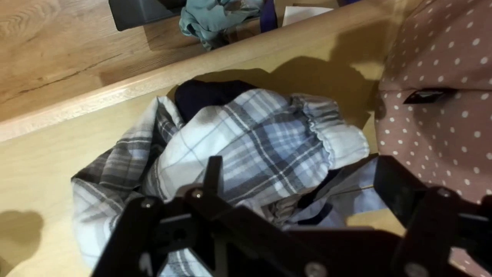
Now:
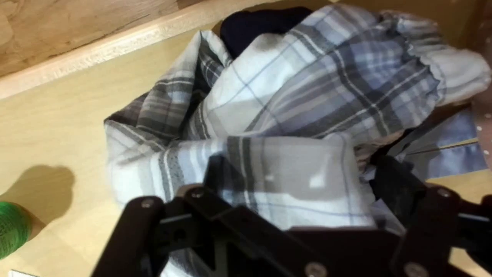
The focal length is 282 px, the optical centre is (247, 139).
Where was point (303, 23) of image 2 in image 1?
[235, 101]
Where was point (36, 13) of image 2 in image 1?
[8, 51]
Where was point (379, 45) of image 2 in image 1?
[287, 124]
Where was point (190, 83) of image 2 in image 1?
[148, 141]
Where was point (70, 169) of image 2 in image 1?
[39, 213]
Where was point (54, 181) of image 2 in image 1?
[23, 225]
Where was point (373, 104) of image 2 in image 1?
[281, 172]
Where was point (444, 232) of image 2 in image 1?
on the gripper
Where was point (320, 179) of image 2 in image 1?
hidden
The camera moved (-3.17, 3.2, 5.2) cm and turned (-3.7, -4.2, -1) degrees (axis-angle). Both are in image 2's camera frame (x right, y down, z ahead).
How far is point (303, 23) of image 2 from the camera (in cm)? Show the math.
Same point in image 1: (235, 101)
Lens distortion: small
Corrected for the turn = (235, 101) rotated by (3.7, 4.2, 1) degrees = (257, 82)
Disparity in y = 82 - 23 = 59 px
Pixels from centre = 82 - 139 = -57 px
Depth = (focal length * move down - pixels from centre * move ahead) / disparity = (282 * 3.2 - (-57) * 5.2) / 59 = (902.4 - (-296.4)) / 59 = 1198.8 / 59 = 20.3 cm
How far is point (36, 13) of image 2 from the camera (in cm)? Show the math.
Same point in image 1: (8, 51)
Lens distortion: small
Corrected for the turn = (8, 51) rotated by (3.7, 4.2, 1) degrees = (38, 32)
Disparity in y = 32 - 13 = 19 px
Pixels from centre = 32 - 139 = -107 px
Depth = (focal length * move down - pixels from centre * move ahead) / disparity = (282 * 3.2 - (-107) * 5.2) / 19 = (902.4 - (-556.4)) / 19 = 1458.8 / 19 = 76.8 cm
